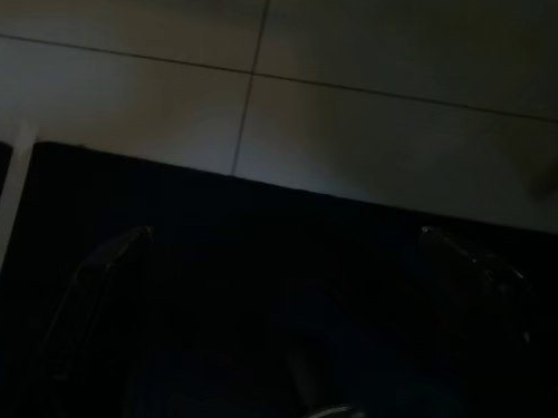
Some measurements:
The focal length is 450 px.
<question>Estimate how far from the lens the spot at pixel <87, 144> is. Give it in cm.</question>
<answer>65 cm.</answer>
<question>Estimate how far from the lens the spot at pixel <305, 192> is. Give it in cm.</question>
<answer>65 cm.</answer>
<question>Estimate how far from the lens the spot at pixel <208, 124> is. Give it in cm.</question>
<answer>67 cm.</answer>
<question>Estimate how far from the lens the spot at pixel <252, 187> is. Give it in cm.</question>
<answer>65 cm.</answer>
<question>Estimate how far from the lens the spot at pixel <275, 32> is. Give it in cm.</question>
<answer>69 cm.</answer>
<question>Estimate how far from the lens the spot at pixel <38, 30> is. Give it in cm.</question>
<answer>69 cm.</answer>
